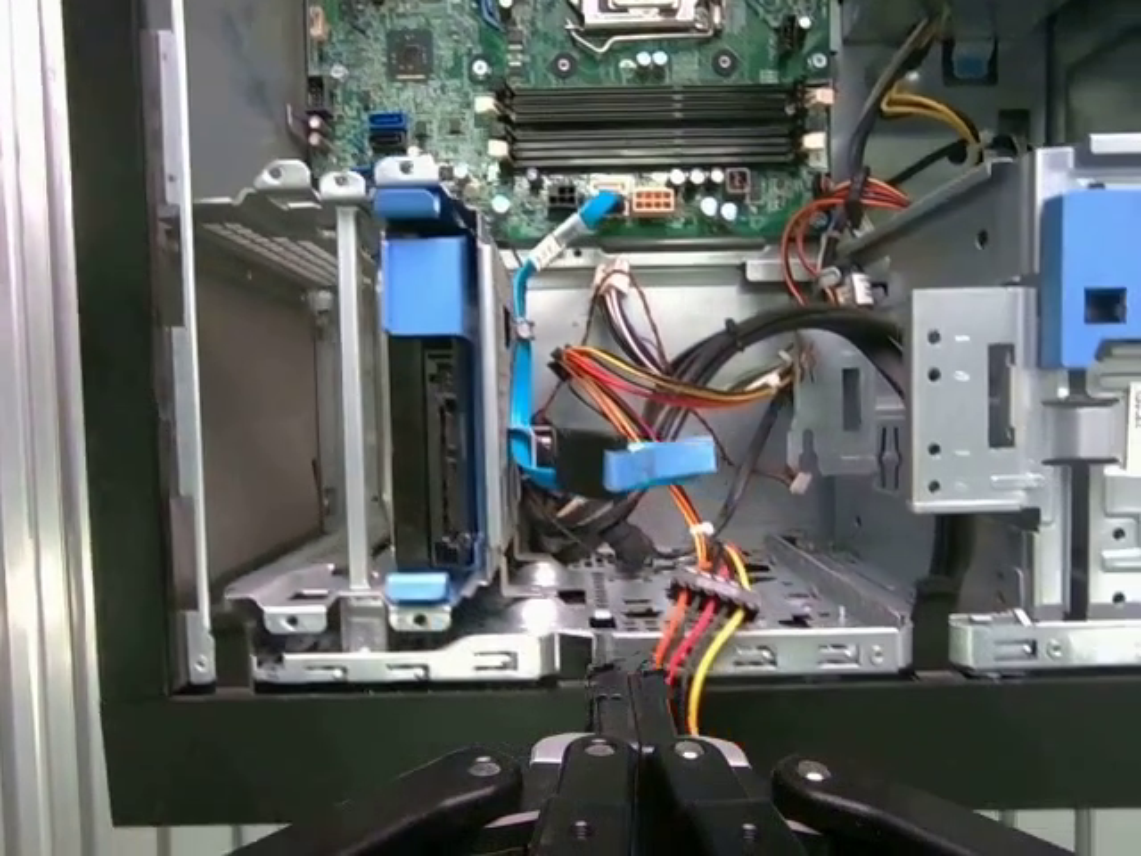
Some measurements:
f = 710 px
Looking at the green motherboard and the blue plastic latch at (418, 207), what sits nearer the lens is the blue plastic latch.
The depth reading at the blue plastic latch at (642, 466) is 15 centimetres.
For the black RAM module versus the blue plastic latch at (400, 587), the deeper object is the black RAM module.
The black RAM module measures 4 centimetres across.
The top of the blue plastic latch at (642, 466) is 4 centimetres above the table.
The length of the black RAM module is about 14 centimetres.
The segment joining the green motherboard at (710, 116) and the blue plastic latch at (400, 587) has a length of 25 centimetres.
